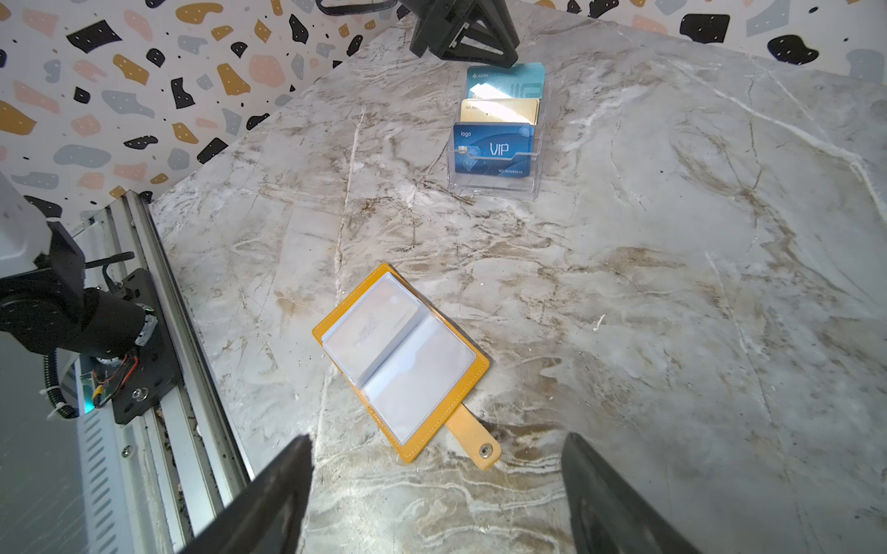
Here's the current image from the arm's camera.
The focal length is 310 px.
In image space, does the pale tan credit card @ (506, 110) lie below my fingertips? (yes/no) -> No.
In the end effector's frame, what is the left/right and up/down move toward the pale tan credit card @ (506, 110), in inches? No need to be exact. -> Right: 3 in, up: 3 in.
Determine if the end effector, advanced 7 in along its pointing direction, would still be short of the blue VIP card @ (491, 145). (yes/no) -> Yes.
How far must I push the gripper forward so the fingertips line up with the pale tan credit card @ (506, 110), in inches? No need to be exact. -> 13 in.
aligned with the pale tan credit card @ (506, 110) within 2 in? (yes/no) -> No.
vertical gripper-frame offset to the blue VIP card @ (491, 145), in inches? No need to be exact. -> Up: 2 in.
